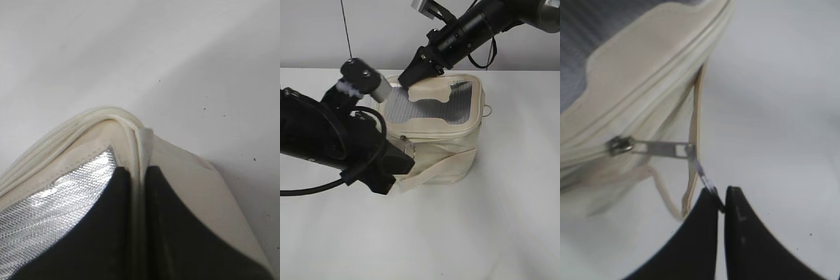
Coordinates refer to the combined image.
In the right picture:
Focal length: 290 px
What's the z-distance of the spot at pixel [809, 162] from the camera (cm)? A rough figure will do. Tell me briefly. The distance from the camera to the spot at pixel [809, 162] is 27 cm.
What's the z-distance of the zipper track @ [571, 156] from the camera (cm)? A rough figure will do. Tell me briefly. The distance from the camera to the zipper track @ [571, 156] is 12 cm.
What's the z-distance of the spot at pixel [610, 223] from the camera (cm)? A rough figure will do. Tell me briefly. The distance from the camera to the spot at pixel [610, 223] is 22 cm.
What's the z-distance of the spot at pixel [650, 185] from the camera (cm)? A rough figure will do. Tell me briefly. The distance from the camera to the spot at pixel [650, 185] is 24 cm.
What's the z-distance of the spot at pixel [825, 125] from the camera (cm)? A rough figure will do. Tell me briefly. The distance from the camera to the spot at pixel [825, 125] is 29 cm.
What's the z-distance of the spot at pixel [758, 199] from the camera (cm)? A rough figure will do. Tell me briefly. The distance from the camera to the spot at pixel [758, 199] is 25 cm.
